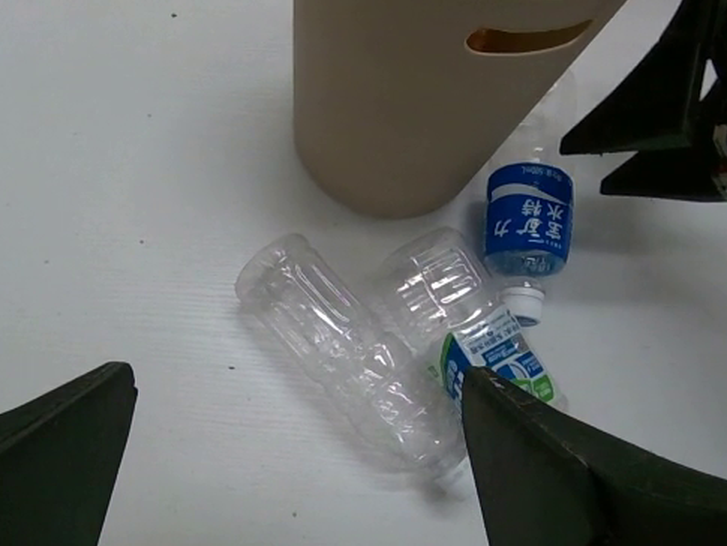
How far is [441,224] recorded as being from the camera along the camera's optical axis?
1.599 ft

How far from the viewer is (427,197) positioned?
17.76 inches

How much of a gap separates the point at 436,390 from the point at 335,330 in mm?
84

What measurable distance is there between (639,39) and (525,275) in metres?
0.300

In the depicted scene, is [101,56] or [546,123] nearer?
[101,56]

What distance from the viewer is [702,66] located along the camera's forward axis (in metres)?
0.354

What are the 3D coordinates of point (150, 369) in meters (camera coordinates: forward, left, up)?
(0.407, 0.152, -0.069)

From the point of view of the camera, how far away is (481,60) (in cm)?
29.4

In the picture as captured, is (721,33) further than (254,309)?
No

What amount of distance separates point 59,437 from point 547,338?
1.363ft

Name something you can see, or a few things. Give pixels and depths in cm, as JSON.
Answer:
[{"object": "unlabelled bottle", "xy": [335, 329], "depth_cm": 42.9}, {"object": "blue-labelled bottle", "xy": [529, 222], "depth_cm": 43.1}]

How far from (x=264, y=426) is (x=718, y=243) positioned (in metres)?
0.411

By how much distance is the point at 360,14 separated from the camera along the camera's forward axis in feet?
0.920

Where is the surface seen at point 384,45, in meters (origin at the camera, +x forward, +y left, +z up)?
(0.295, -0.010, 0.110)

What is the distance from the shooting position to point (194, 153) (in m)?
0.471

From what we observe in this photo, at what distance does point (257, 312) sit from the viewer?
1.422 feet

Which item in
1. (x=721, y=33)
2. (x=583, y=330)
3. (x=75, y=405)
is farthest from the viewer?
(x=583, y=330)

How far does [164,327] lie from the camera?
41.8cm
